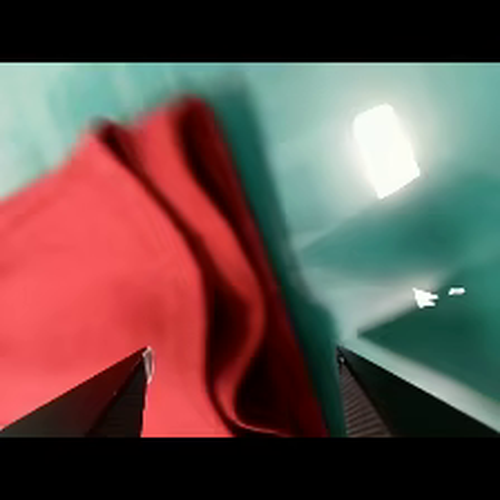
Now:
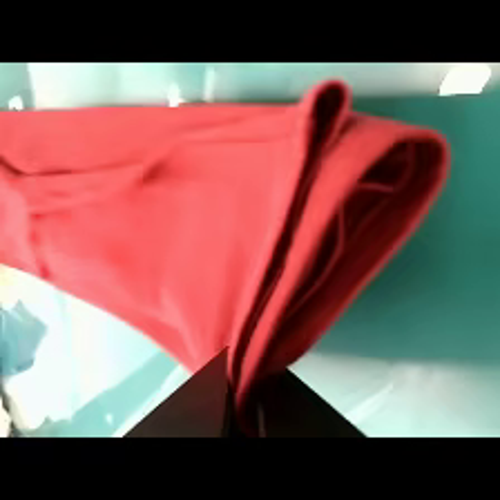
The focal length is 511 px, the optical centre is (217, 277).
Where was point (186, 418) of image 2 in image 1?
on the gripper
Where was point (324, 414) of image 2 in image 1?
on the gripper
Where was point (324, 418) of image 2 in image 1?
on the gripper
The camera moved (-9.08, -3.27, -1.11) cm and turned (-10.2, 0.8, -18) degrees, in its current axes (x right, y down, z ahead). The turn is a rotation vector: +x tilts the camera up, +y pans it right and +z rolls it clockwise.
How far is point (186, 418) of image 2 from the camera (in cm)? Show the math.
In image 1: it moves with the camera, so can't triangulate
Depth ≈ 13.6 cm
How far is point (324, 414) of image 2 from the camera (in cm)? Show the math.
In image 1: it moves with the camera, so can't triangulate
Depth ≈ 13.8 cm
